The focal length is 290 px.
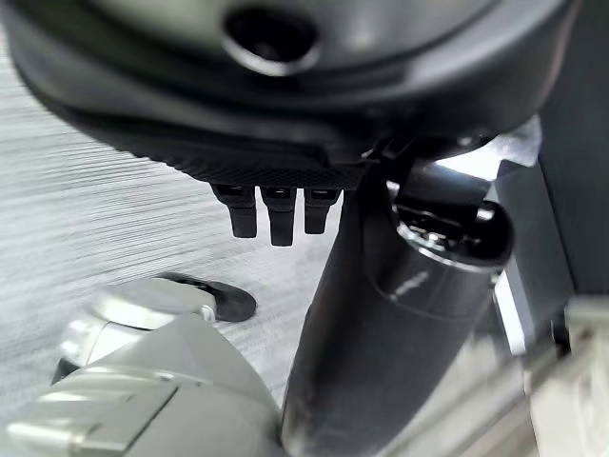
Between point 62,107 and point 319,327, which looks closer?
point 62,107

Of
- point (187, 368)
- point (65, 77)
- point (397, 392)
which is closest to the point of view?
point (65, 77)

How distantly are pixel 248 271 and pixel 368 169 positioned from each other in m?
0.569

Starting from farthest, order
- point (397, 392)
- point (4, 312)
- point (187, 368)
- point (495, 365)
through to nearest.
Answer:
1. point (495, 365)
2. point (4, 312)
3. point (187, 368)
4. point (397, 392)

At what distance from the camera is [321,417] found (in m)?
0.087

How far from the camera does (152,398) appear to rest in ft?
0.506

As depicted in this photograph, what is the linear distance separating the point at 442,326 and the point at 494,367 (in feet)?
3.264

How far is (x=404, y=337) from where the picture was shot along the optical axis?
0.211ft

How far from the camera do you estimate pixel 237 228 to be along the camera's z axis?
0.163 m

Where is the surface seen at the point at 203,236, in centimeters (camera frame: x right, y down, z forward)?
(-23.2, -0.6, 58.1)

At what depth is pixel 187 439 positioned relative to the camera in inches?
5.29

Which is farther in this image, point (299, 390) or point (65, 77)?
point (299, 390)

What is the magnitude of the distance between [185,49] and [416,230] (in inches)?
2.02

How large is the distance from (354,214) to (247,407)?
0.480 ft

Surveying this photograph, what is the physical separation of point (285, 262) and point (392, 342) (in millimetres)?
579

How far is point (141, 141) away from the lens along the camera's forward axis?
0.058 metres

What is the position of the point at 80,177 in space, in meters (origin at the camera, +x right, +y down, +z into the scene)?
(-0.426, -0.111, 0.517)

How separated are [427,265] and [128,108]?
0.200 ft

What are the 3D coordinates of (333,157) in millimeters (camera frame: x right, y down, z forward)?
(3, -18, 64)

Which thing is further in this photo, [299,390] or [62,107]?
[299,390]

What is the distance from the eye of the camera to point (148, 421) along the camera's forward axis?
0.459 ft

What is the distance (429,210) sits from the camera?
64 mm

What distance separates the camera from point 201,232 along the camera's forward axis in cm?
58.0
